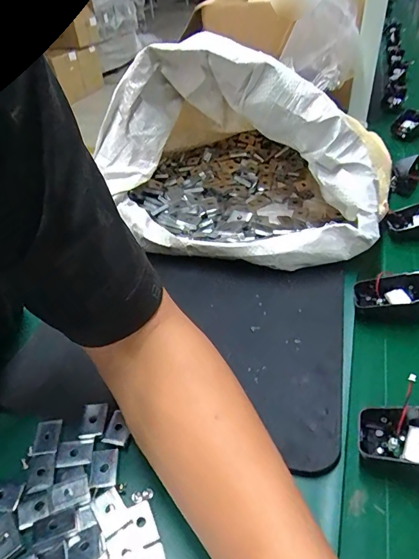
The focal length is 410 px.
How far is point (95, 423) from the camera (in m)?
0.331
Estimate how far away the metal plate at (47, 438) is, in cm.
32.8
